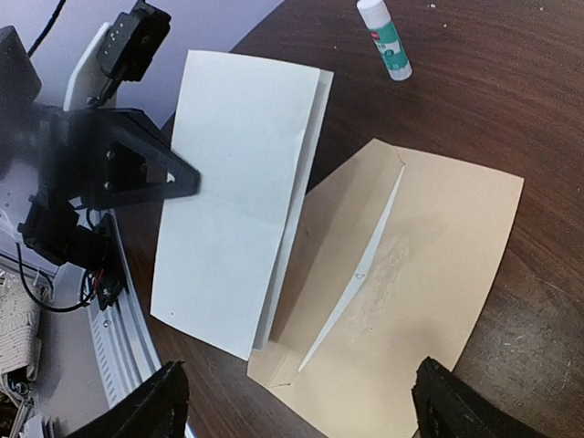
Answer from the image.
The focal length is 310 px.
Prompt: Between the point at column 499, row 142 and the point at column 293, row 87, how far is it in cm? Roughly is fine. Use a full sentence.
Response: distance from the point at column 293, row 87 to the point at column 499, row 142 is roughly 16 cm

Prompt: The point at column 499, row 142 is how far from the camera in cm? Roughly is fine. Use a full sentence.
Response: From the viewpoint of this photo, the point at column 499, row 142 is 20 cm away.

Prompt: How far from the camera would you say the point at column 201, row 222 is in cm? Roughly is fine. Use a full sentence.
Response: By my estimate, the point at column 201, row 222 is 19 cm from the camera.

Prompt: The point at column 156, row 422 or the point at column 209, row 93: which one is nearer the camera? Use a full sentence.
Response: The point at column 156, row 422 and the point at column 209, row 93 differ in depth, and the closer of them is the point at column 156, row 422.

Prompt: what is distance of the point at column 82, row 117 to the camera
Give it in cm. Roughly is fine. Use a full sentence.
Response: The point at column 82, row 117 appears at a camera distance of 15 cm.

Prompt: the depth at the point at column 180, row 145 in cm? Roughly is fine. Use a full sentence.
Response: Along the camera's viewing axis, the point at column 180, row 145 is 18 cm out.

